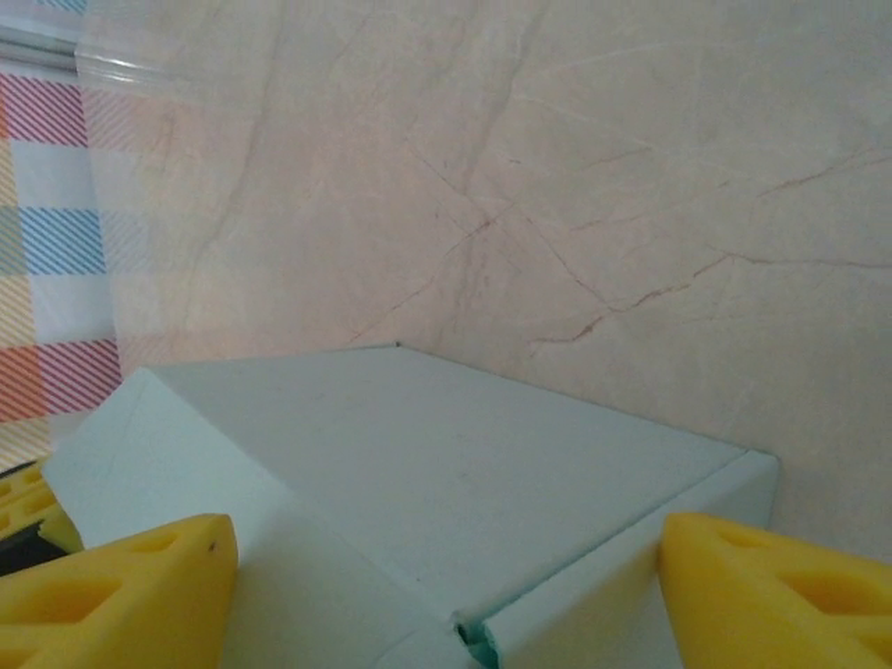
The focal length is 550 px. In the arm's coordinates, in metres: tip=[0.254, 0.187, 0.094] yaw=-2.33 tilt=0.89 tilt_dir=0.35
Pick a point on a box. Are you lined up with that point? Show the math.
Box: at (446, 462)
Where the gripper would land if lowered vertically: (448, 542)
Offset right in the image ≈ -0.017 m
Offset up in the image ≈ 0.006 m
Image right, in the arm's axes = (cos(yaw), sin(yaw)) = (cos(-2.33), sin(-2.33)) = (-0.688, -0.725)
Image up, in the arm's axes = (-sin(yaw), cos(yaw)) = (0.725, -0.688)
Move = offset right × image right + offset up × image up = -0.017 × (-0.688, -0.725) + 0.006 × (0.725, -0.688) = (0.016, 0.008) m
Goal = tip + move = (0.254, 0.187) + (0.016, 0.008) = (0.270, 0.195) m
Length of the move = √(0.016² + 0.008²) = 0.018 m
Lined up (within 0.02 m)? 0.018 < 0.02, so yes
